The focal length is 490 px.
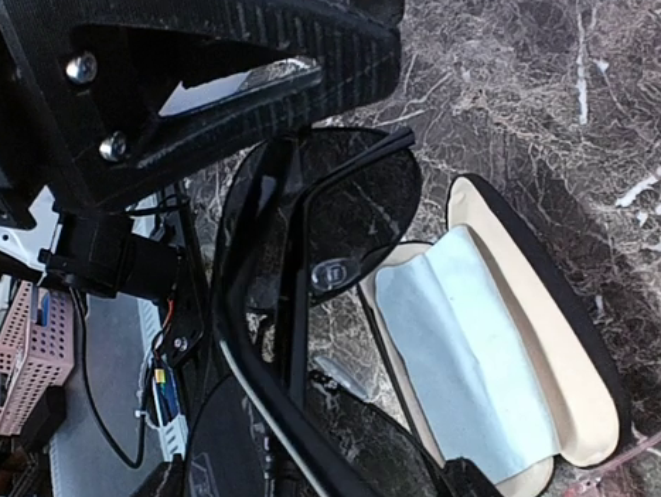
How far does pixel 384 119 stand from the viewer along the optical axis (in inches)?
14.23

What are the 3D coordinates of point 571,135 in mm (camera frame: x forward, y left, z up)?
(250, -138, 64)

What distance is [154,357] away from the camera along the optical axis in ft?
1.597

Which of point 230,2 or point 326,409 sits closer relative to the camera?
point 230,2

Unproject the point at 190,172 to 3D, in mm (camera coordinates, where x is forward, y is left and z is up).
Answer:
(104, 31, 17)

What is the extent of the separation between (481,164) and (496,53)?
0.086 meters

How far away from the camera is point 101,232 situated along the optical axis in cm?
40.4

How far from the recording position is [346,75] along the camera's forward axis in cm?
8.9

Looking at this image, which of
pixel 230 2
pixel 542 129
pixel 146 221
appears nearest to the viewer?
pixel 230 2

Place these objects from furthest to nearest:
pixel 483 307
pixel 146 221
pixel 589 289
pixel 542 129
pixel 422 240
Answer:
pixel 146 221, pixel 422 240, pixel 542 129, pixel 483 307, pixel 589 289

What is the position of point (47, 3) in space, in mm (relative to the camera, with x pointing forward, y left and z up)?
(68, 50, 43)

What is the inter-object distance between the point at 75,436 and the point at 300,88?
69.0cm

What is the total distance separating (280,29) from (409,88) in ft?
0.963

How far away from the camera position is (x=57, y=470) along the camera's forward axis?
0.618 m

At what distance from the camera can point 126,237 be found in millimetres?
440

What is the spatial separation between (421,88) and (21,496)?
0.917m

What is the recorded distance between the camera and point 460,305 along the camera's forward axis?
25.7 centimetres

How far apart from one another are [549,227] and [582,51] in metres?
0.116

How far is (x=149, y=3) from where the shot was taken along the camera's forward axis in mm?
72

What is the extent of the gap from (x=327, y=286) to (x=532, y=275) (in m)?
0.121

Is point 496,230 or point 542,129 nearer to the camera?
point 496,230

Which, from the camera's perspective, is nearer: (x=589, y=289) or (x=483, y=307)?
(x=589, y=289)

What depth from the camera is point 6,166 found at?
9.0 cm
